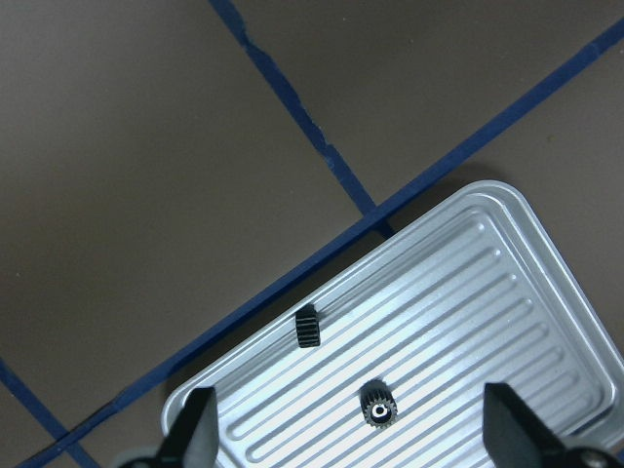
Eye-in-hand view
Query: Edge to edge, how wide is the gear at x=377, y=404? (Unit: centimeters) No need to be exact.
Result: approximately 2 centimetres
